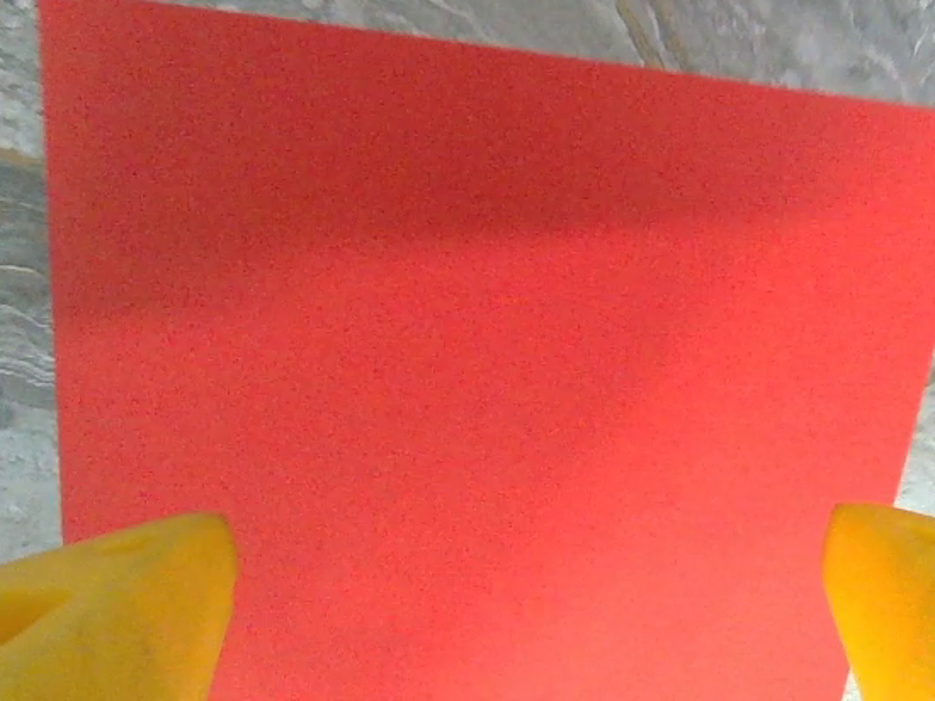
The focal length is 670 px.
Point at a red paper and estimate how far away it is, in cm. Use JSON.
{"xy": [527, 351], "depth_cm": 14.6}
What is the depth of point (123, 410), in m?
0.134
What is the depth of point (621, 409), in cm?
15.3
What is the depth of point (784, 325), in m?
0.156
